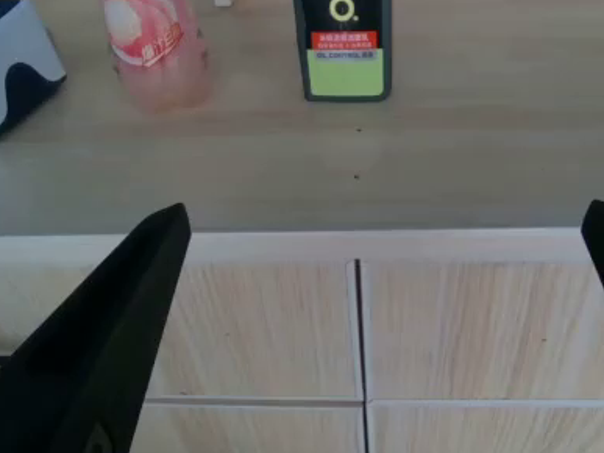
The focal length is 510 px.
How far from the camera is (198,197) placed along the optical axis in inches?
12.80

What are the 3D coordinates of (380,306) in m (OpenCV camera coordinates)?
(0.051, 0.052, 0.325)

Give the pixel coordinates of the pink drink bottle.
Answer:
(147, 28)

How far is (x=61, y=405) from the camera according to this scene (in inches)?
2.81

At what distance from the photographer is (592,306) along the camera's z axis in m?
0.30

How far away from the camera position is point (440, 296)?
31.3 centimetres

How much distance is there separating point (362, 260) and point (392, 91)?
0.504ft

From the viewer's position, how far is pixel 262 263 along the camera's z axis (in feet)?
1.02

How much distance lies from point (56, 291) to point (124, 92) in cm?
16.2

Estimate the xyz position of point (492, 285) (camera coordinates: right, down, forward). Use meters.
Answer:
(0.117, 0.036, 0.301)

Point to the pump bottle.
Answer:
[341, 28]

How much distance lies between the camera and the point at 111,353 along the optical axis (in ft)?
0.27

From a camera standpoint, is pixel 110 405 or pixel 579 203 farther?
pixel 579 203

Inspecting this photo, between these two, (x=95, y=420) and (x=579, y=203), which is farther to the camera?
(x=579, y=203)

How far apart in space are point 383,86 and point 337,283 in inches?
6.04

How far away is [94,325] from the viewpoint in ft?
0.28

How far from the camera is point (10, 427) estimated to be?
69 mm
